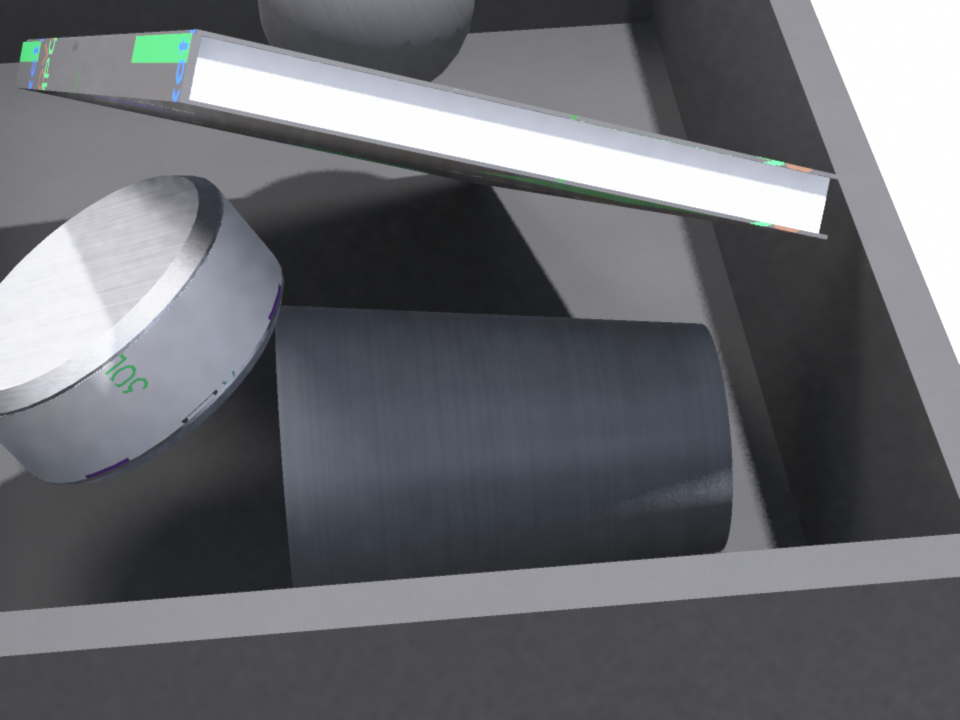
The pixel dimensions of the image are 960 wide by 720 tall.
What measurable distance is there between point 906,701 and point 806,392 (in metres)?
0.140

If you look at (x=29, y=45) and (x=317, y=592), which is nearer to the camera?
(x=317, y=592)

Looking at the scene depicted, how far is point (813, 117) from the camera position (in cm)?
52.4

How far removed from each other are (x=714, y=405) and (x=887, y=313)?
60 mm

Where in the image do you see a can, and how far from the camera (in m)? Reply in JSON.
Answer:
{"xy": [131, 328], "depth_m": 0.478}

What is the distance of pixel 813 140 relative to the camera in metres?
0.525

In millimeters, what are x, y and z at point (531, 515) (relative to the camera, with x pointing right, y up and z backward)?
(13, -39, -502)

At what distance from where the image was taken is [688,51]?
69.8 centimetres

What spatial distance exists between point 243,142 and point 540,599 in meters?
0.351

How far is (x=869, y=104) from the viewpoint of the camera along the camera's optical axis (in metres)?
0.733

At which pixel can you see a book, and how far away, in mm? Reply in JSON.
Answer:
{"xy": [420, 126], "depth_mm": 441}

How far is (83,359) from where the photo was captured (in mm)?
478

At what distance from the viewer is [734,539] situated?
1.873 ft

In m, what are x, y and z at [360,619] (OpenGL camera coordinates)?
(-0.024, -0.052, -0.398)

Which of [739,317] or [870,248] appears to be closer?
[870,248]

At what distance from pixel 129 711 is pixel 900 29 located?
47.4 centimetres

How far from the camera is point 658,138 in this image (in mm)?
460

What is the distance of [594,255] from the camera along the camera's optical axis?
666 mm

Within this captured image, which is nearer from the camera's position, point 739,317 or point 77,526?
point 77,526
